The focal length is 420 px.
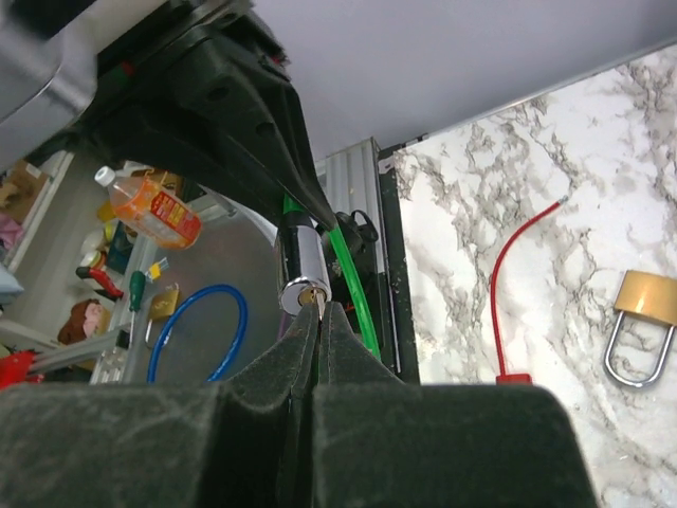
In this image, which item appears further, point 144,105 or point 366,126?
point 366,126

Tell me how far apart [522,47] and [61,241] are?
241.3cm

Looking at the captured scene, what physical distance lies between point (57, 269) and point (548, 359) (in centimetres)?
242.8

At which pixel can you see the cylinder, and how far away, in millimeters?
(300, 259), 175 millimeters

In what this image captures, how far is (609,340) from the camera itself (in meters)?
0.40

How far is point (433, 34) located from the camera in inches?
22.99

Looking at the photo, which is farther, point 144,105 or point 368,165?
point 368,165

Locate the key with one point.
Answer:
(318, 301)

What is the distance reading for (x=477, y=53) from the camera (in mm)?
608

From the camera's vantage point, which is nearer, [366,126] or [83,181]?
[366,126]

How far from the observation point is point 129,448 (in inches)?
1.25

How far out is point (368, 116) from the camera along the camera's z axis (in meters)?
0.70

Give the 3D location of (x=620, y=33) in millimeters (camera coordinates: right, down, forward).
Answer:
(399, -318, 586)

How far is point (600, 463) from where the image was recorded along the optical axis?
36.1 centimetres

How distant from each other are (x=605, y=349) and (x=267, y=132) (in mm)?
397

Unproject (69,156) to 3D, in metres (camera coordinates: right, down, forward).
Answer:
(-1.405, -0.517, 2.122)

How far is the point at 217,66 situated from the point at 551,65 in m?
0.65

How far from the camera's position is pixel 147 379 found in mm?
666

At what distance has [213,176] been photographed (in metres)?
0.18
